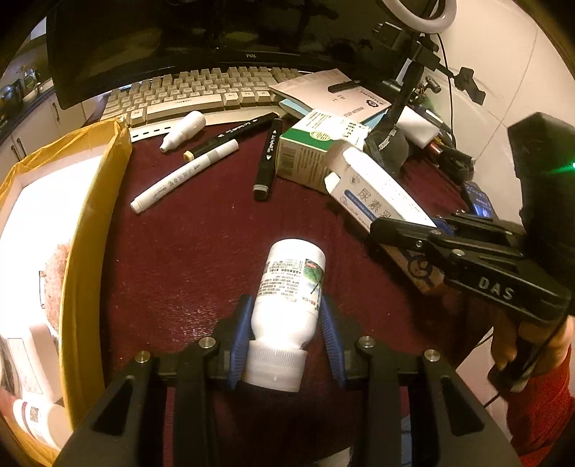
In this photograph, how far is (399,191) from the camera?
14.3 centimetres

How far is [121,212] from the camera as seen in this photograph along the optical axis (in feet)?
0.494

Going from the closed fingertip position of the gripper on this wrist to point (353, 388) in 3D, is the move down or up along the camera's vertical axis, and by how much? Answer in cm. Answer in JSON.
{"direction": "down", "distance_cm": 1.8}

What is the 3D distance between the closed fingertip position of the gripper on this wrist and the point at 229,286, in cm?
3.8

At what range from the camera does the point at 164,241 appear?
0.145 meters

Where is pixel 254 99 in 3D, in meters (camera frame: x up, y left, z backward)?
(0.205, 0.046, -0.266)

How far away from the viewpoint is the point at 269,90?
10.83 inches

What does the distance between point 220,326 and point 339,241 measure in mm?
116

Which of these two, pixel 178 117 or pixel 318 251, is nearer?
pixel 318 251

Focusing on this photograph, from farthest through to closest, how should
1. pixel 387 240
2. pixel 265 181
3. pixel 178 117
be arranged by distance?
pixel 178 117 > pixel 265 181 > pixel 387 240

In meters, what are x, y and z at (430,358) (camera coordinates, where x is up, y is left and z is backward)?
(-0.043, -0.054, -0.061)

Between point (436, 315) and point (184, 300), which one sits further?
point (436, 315)

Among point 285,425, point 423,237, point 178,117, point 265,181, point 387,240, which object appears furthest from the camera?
point 178,117

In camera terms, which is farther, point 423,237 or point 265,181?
point 265,181

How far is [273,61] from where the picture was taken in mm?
304

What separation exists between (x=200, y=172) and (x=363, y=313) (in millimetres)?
185

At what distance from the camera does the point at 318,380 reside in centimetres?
11.2

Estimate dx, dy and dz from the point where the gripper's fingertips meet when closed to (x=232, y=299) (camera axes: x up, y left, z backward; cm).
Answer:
(-0.1, 3.4, -0.2)

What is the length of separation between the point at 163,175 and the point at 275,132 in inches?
5.14

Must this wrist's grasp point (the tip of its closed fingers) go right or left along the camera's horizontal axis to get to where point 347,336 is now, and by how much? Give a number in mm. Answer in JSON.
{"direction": "right", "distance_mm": 25}

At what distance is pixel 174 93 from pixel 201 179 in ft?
0.603

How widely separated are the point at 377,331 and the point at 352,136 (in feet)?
0.572

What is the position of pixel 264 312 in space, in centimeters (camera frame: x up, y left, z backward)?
(-3.3, 1.1, -10.0)

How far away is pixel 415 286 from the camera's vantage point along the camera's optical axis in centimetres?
16.0

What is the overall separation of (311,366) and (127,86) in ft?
1.474

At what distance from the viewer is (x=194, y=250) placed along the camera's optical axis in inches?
5.77

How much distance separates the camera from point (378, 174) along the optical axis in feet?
0.483
